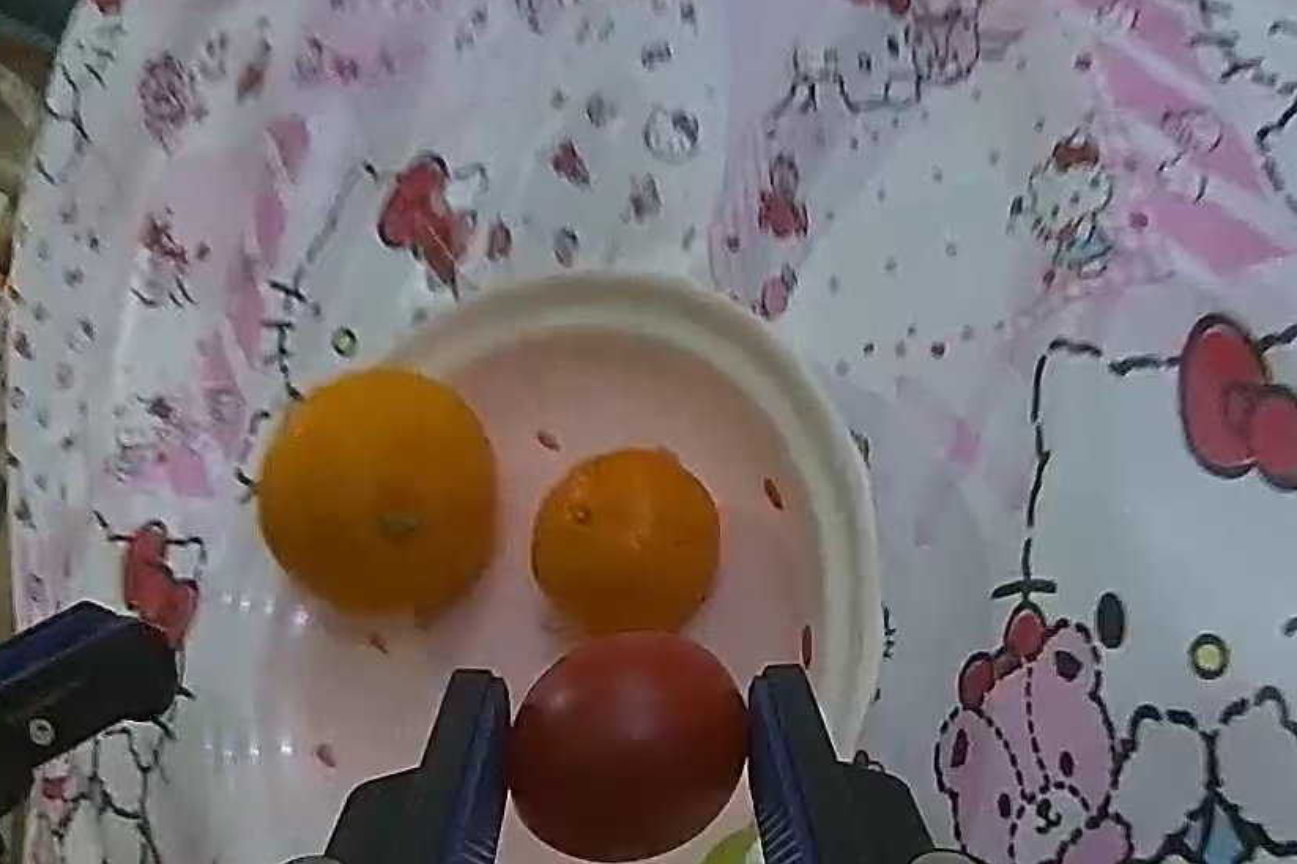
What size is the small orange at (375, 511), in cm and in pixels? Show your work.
True size ≈ 6.2 cm
Edge pixels: (373, 614), (380, 368)
Size in pixels = √((380 − 373)² + (614 − 368)²) = 246 px
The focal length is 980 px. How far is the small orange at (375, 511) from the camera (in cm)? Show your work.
Depth = focal length × true size ÷ size in pixels = 980 × 6.2 ÷ 246 = 24.7 cm
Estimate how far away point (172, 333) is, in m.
0.353
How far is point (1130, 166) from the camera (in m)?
0.189
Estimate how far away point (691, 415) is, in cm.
23.4
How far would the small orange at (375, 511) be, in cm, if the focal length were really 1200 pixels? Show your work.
Depth = focal length × true size ÷ size in pixels = 1200 × 6.2 ÷ 246 = 30.2 cm
